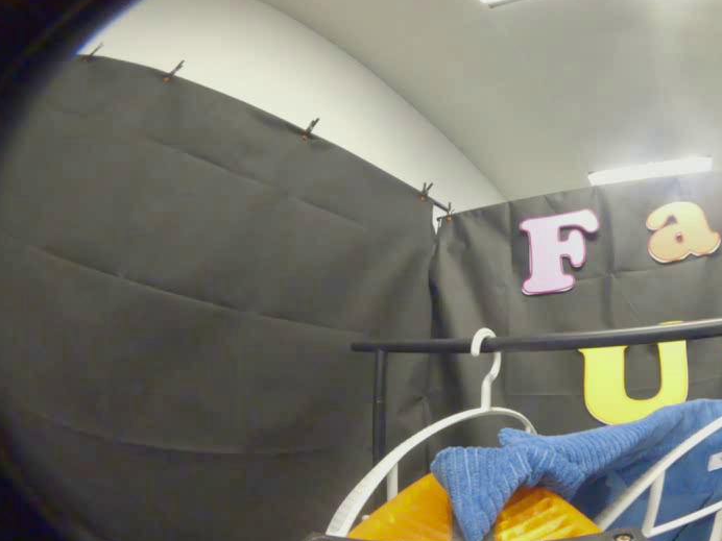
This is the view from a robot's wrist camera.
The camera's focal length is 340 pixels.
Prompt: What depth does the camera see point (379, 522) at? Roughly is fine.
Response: 77mm

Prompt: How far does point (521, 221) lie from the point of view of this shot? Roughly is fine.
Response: 1123mm

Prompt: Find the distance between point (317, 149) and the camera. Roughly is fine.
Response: 1181mm

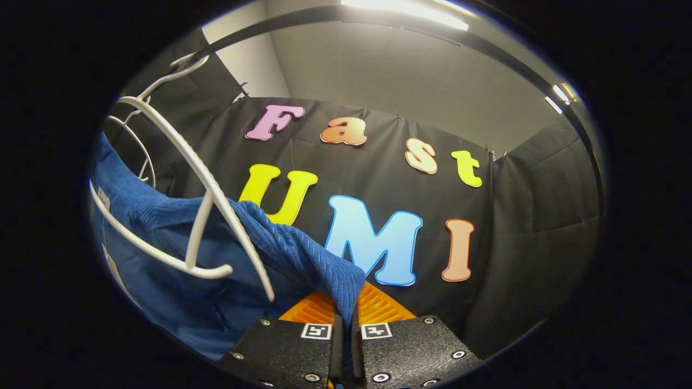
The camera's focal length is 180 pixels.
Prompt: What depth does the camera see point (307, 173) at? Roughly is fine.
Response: 666mm

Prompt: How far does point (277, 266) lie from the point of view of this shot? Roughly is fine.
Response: 121mm

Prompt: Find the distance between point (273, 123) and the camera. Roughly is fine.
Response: 778mm

